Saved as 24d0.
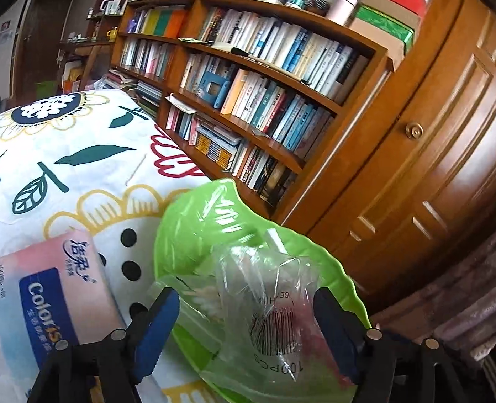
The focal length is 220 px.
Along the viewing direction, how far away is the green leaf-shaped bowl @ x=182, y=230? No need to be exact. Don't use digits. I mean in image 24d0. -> Seventeen centimetres.
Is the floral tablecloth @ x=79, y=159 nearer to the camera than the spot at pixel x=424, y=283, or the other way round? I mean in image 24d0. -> The floral tablecloth @ x=79, y=159.
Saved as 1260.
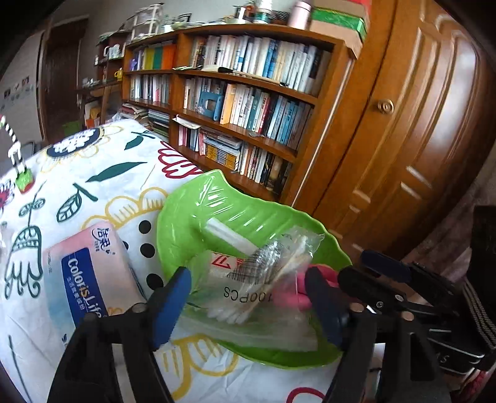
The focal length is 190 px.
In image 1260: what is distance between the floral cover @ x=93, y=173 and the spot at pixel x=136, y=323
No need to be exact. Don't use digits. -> Thirty-one centimetres.
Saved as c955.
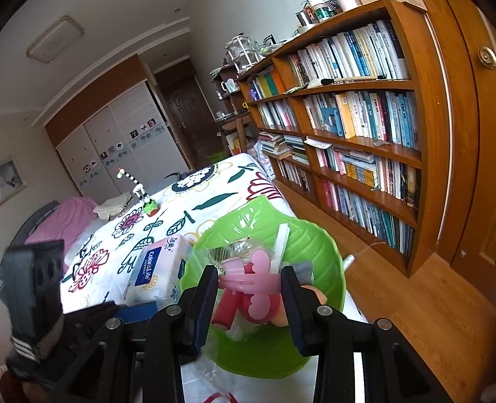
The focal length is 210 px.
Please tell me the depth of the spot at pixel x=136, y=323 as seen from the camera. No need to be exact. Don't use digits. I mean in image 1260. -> Six centimetres.
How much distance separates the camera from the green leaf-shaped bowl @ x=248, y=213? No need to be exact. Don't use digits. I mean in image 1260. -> Twenty-four centimetres.
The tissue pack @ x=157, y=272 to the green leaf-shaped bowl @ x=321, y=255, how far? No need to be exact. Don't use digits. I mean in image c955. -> Twenty-one centimetres.
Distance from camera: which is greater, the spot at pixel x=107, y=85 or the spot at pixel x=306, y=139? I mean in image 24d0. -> The spot at pixel x=107, y=85.
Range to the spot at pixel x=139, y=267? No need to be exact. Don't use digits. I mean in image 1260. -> Seventeen centimetres.
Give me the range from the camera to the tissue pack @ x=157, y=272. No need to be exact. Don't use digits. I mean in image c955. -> Twenty-five centimetres.
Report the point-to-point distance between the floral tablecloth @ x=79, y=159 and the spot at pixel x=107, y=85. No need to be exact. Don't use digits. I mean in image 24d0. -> One hundred fifty-one centimetres.
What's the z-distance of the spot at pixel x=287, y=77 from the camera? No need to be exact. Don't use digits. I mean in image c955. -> One hundred centimetres.
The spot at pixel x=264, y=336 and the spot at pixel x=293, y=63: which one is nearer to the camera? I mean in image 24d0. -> The spot at pixel x=264, y=336.
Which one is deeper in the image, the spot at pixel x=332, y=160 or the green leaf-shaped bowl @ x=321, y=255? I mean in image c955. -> The spot at pixel x=332, y=160.
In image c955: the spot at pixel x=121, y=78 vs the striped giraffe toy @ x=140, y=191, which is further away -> The spot at pixel x=121, y=78.
